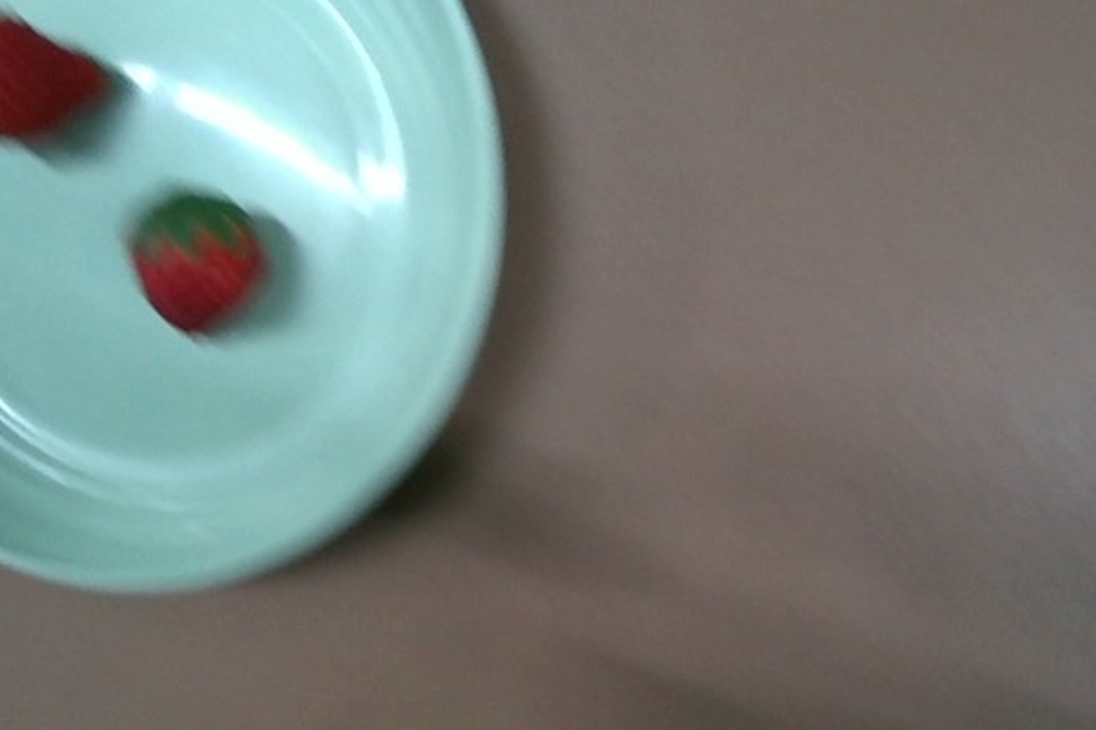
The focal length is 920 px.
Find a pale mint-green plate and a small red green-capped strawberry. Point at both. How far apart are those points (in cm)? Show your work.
Pale mint-green plate: pixel (279, 17), depth ≈ 23.0 cm
Small red green-capped strawberry: pixel (197, 251), depth ≈ 21.6 cm
Offset in the image plane ≈ 6.4 cm
Depth offset = 23.0 − 21.6 = 1.4 cm
Total distance = √(offset in the image plane² + depth offset²) = √(6.4² + 1.4²) = 6.6 cm
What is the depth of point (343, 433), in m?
0.24
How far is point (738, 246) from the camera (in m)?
0.23
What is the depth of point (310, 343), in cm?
24.0
